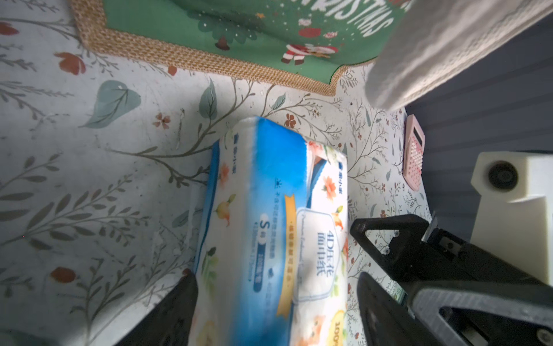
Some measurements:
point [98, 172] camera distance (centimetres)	10.8
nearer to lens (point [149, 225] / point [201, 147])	point [149, 225]
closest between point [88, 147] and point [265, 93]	point [88, 147]
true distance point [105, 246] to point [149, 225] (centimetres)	2.2
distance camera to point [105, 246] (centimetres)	10.7
